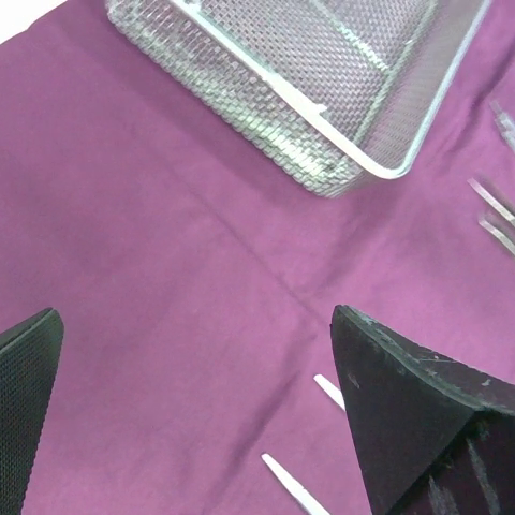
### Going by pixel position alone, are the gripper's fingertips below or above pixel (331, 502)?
above

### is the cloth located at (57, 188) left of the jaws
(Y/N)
Y

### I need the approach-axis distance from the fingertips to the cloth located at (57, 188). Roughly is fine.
approx. 15 centimetres

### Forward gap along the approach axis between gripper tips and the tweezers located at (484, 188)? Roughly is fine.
approx. 26 centimetres

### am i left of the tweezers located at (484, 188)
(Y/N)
Y

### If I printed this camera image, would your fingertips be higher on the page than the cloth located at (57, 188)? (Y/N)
N

